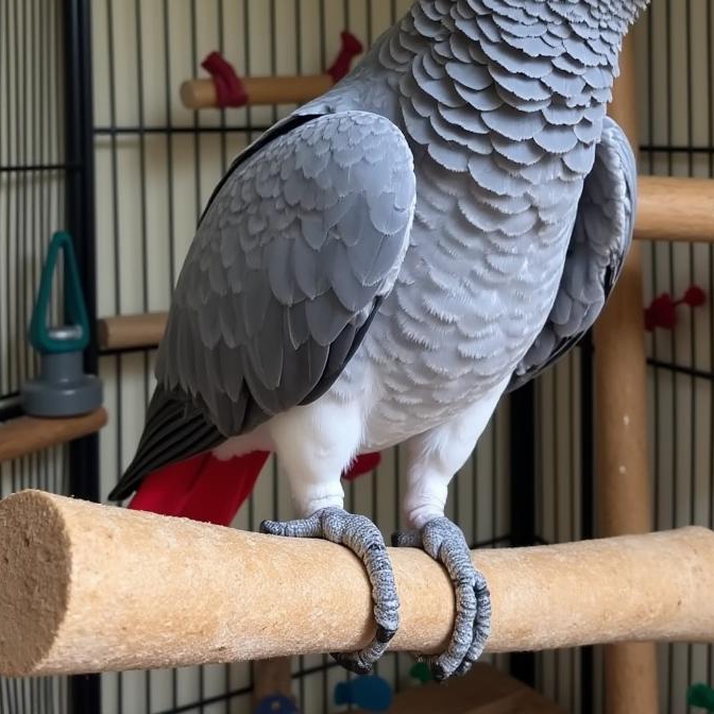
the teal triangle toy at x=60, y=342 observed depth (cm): 66.9
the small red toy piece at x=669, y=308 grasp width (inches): 0.6
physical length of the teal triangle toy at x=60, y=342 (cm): 7.7
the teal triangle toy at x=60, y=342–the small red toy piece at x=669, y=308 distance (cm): 28.9
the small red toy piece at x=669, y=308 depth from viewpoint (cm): 77.1
